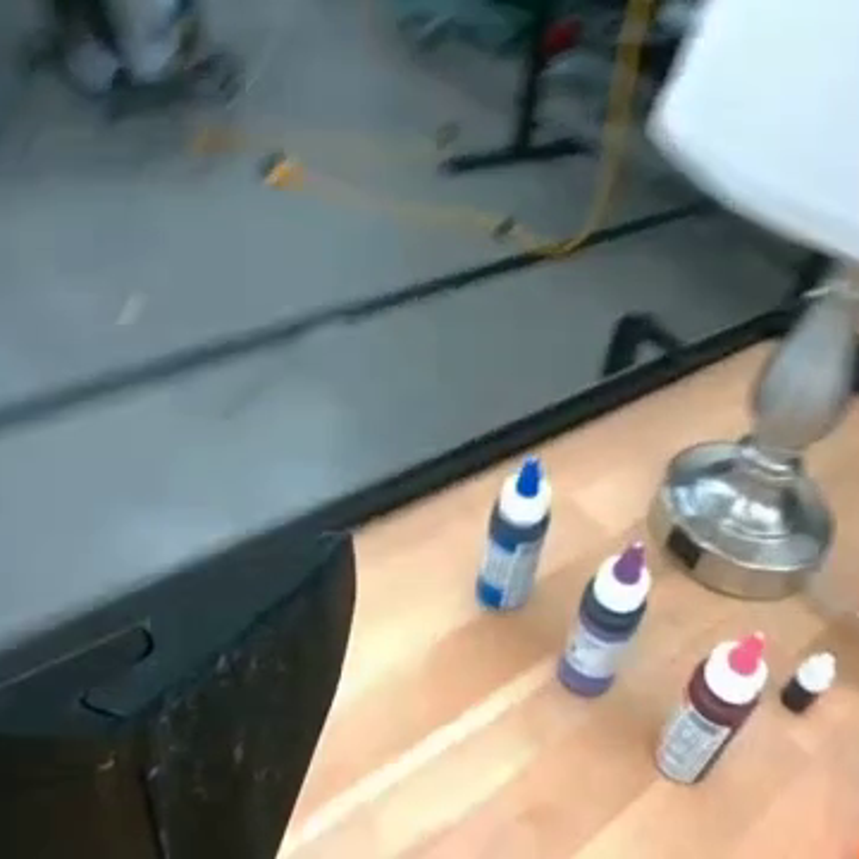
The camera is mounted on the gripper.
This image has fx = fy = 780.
| distance, fingertips to the red bottle | 0.291 m |
